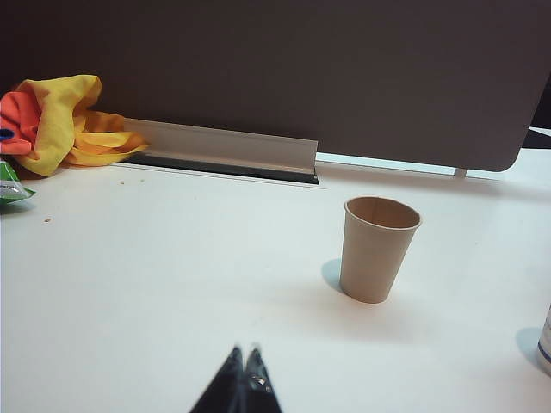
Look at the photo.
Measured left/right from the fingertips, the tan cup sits 0.096 m right.
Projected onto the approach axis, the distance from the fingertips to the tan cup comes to 0.235 m.
